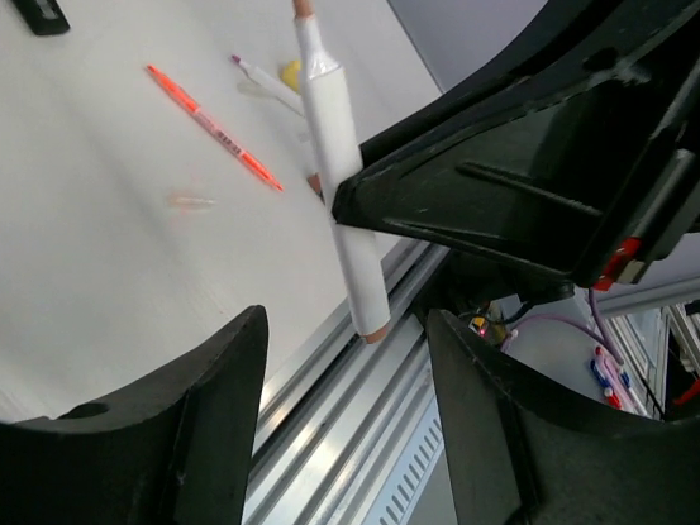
What depth does the camera see pixel x=172, y=251 at?
A. 19.0 inches B. 13.4 inches
B
Which of these is closer to the viewer: pixel x=114, y=182 or pixel x=185, y=71?
A. pixel x=185, y=71 B. pixel x=114, y=182
B
So how far away from us is pixel x=508, y=425 in this picture?
A. 5.6 inches B. 2.9 inches
B
Compared with pixel x=342, y=321, is pixel x=51, y=482 farther from the camera?
A. No B. Yes
A
Tell me how far into the scene pixel x=153, y=168 sits, measured from the camera.
A. 13.7 inches B. 20.0 inches C. 29.2 inches D. 9.4 inches
A
How far is pixel x=153, y=168 from pixel x=508, y=425?
A. 13.1 inches B. 8.1 inches
A
